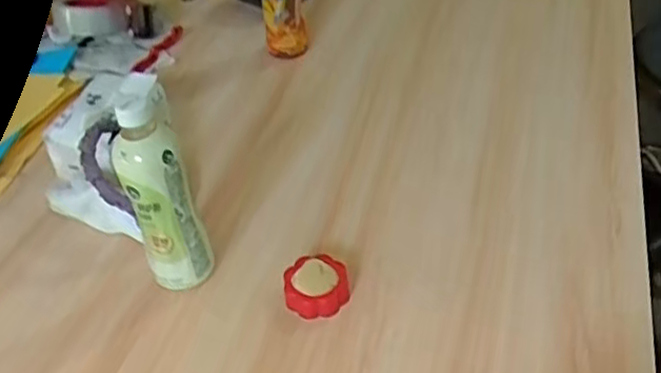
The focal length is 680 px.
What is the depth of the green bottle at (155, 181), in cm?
65.2
